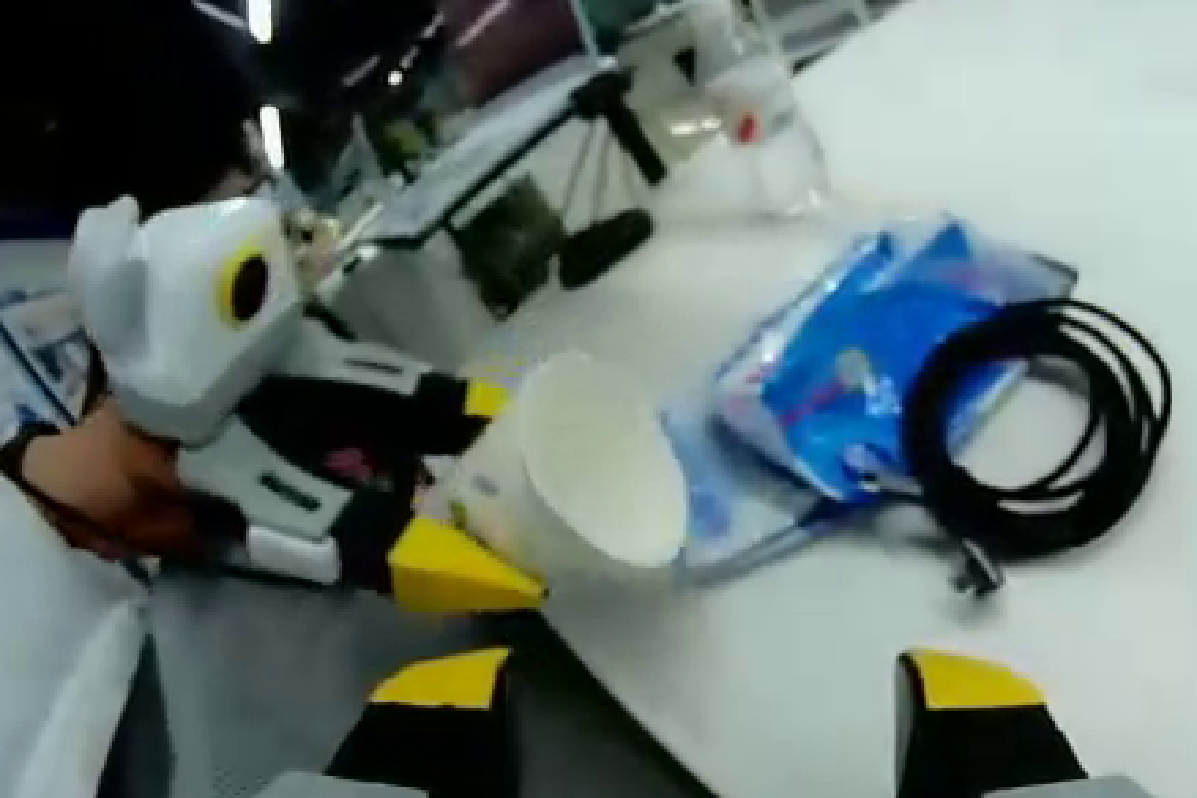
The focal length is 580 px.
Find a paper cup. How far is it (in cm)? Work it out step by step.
Position in the image: (572, 482)
Edges: (502, 416), (673, 556)
Span in the image = sqrt((673 - 502)^2 + (556 - 416)^2) = 221 px
True span ≈ 6.7 cm
Distance = focal length * true span / span in the image = 580 * 6.7 / 221 = 17.6 cm
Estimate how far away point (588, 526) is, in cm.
15.9
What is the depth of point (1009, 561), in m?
0.171
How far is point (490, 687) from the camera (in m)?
0.087
